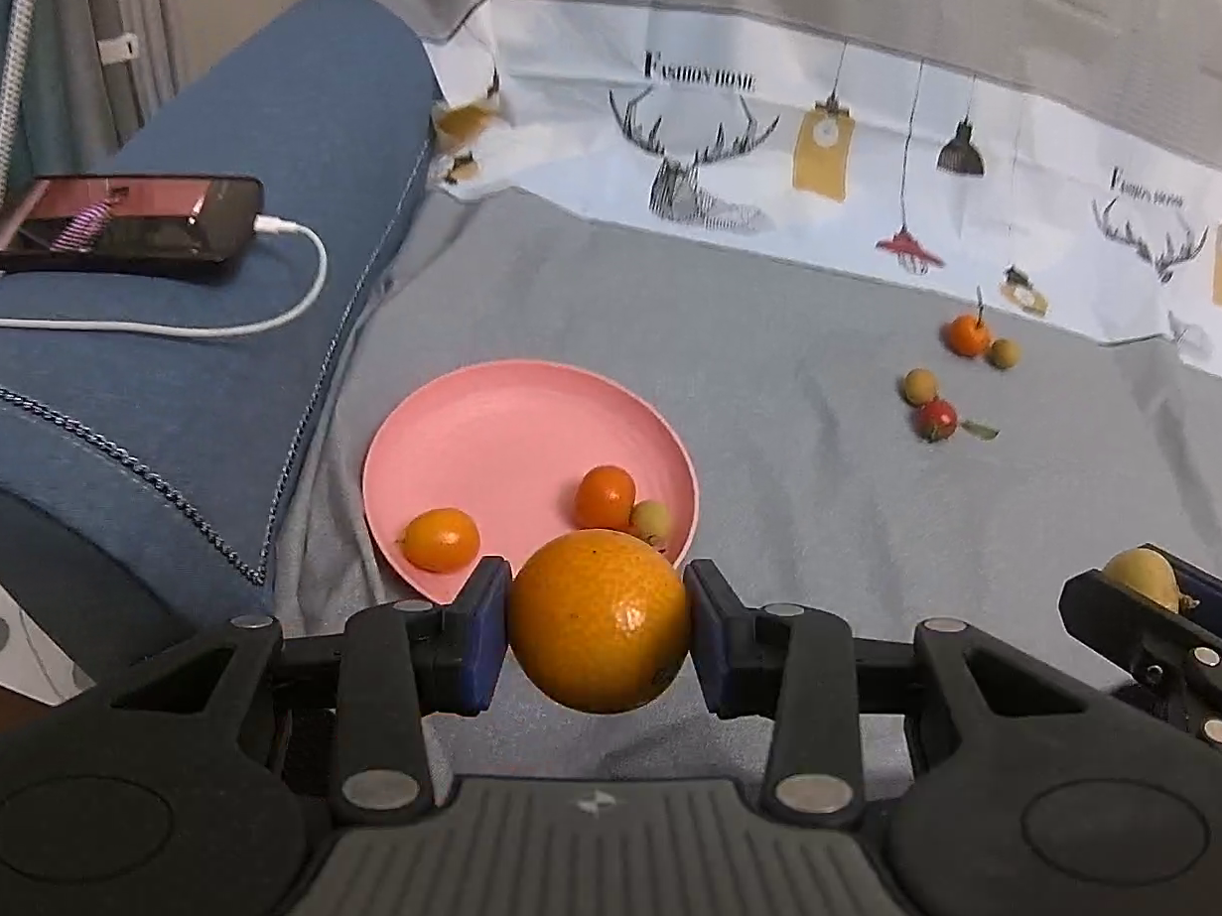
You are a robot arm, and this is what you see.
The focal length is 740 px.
Width of the oval orange kumquat please. Reply in plain English.
About 1.8 inches, judging by the image.
closest to cam between the grey fabric-covered sofa seat and the black smartphone? Reply in plain English.
Should be the black smartphone.
For my depth test, please say which of the small red fruit and the oval orange kumquat is the farther object. Reply in plain English.
The small red fruit sits farther back.
whats closer to the camera the small round orange citrus or the small stemmed tangerine
Reply in plain English.
The small round orange citrus is closest.
